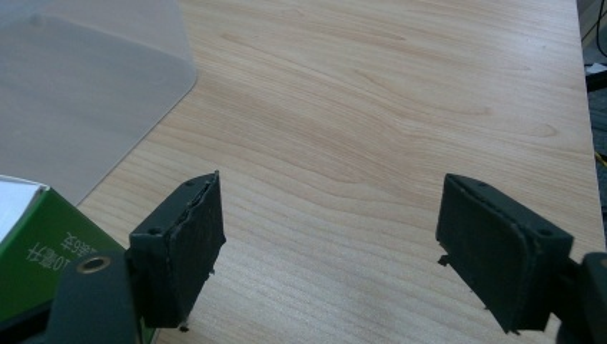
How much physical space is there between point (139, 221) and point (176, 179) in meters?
0.030

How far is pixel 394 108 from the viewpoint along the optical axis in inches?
8.40

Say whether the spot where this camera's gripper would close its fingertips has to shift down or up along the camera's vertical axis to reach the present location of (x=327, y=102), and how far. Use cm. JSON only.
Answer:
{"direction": "up", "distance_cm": 5.4}

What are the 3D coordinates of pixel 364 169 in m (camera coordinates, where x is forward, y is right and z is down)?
(0.183, 0.036, -0.001)

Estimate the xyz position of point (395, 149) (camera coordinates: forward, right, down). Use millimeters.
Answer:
(192, 57, -13)

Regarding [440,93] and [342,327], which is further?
[440,93]

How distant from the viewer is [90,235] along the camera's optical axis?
0.083 metres

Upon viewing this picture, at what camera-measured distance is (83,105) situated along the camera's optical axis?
0.153 metres

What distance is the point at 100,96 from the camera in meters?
0.160

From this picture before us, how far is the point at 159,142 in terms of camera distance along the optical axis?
0.638ft

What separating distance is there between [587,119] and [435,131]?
0.106m

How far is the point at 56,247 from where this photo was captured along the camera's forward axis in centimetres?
7.1

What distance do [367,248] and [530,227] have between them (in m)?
0.097

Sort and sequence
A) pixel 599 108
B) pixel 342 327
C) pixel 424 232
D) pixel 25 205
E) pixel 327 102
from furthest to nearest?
pixel 599 108 → pixel 327 102 → pixel 424 232 → pixel 342 327 → pixel 25 205

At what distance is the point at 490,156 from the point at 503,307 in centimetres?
14.4

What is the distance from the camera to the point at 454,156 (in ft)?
0.621

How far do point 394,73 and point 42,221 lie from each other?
22.5 cm

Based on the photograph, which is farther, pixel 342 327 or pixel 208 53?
pixel 208 53

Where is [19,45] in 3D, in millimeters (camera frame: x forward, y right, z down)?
(120, -110, -49)

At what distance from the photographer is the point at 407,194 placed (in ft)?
0.571

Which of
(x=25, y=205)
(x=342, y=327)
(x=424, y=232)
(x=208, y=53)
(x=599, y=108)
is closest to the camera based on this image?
(x=25, y=205)

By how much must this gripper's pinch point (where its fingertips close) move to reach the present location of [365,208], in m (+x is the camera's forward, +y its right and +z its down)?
(0.057, 0.025, 0.013)

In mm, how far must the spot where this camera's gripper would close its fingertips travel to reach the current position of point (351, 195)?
64

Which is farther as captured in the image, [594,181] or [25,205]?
[594,181]

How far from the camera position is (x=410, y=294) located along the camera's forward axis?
14.3 cm

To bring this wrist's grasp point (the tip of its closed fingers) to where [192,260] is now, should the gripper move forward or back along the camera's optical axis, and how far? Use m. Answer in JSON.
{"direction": "back", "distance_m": 0.038}

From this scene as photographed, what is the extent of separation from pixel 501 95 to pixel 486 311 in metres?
0.156
